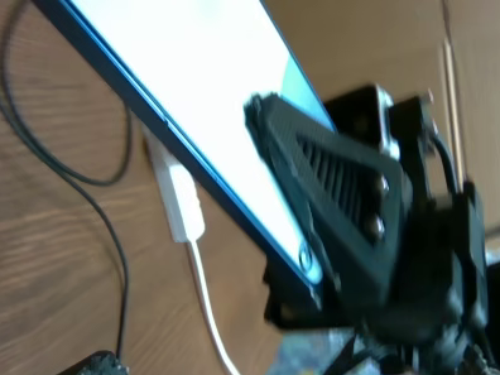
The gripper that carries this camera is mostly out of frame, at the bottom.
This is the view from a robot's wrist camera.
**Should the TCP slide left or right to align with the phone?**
left

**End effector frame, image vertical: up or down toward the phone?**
up

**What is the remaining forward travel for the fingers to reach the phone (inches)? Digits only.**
1.9

